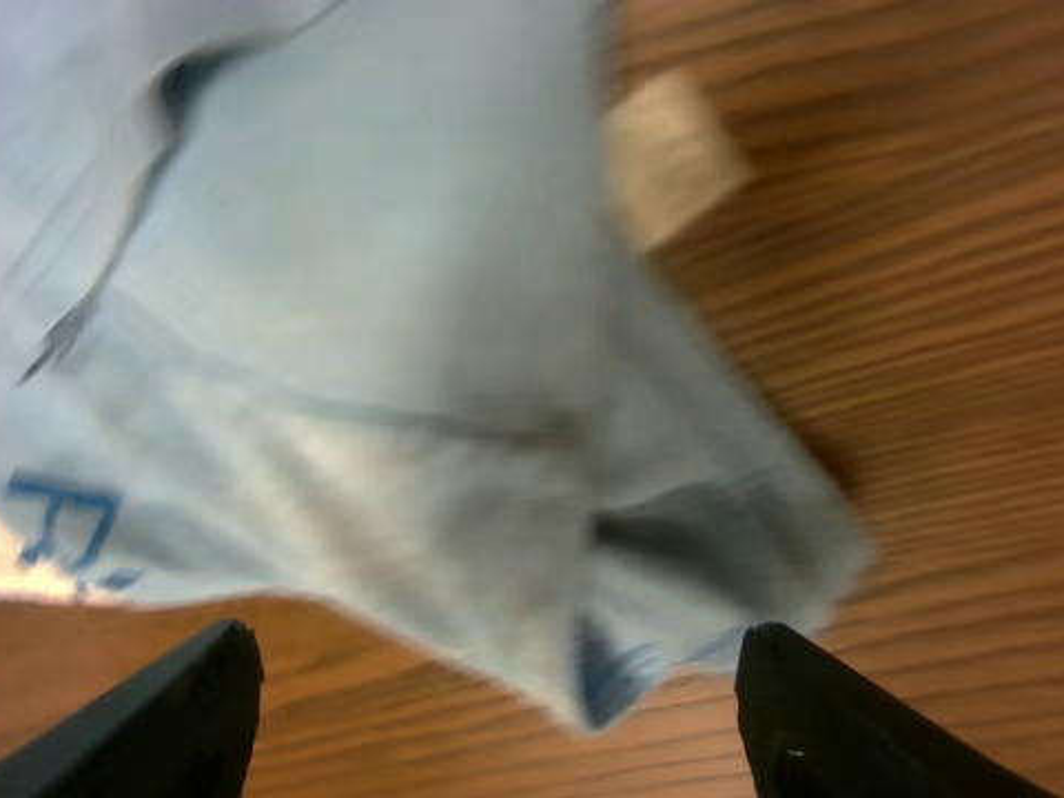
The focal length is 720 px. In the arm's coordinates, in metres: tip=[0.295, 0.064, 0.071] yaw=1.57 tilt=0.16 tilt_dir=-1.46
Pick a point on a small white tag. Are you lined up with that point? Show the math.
Small white tag: pixel (677, 167)
Going straight down, the gripper lands at: (551, 406)
Offset right in the picture: about 0.023 m
Offset up in the picture: about 0.053 m
Picture right, in the arm's axes = (cos(yaw), sin(yaw)) = (cos(1.57), sin(1.57)) = (0.001, 1.000)
Picture up, in the arm's axes = (-sin(yaw), cos(yaw)) = (-1.000, 0.001)
Move = offset right * picture right + offset up * picture up = 0.023 * (0.001, 1.000) + 0.053 * (-1.000, 0.001) = (-0.053, 0.023) m
Target = tip + move = (0.295, 0.064) + (-0.053, 0.023) = (0.242, 0.087) m
Distance to move = sqrt((-0.053)^2 + 0.023^2) = 0.058 m
Lined up (within 0.02 m)? 0.058 >= 0.02, so no
